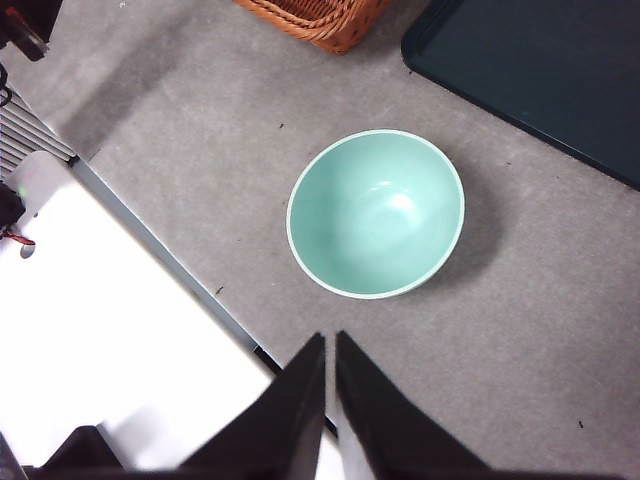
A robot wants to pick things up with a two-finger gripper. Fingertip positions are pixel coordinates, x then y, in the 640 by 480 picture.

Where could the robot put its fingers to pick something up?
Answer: [[296, 272], [345, 243]]

